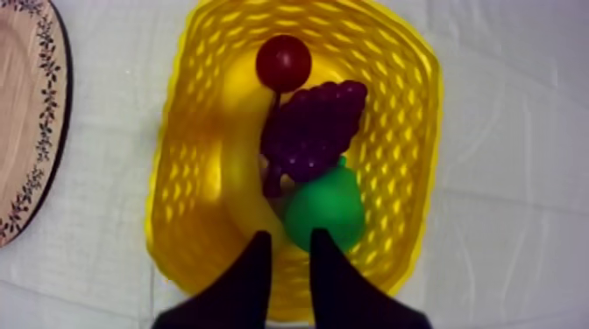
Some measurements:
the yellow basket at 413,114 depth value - 9.9 inches
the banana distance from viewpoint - 10.7 inches
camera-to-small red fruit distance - 10.3 inches
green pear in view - yes
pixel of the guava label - not in view
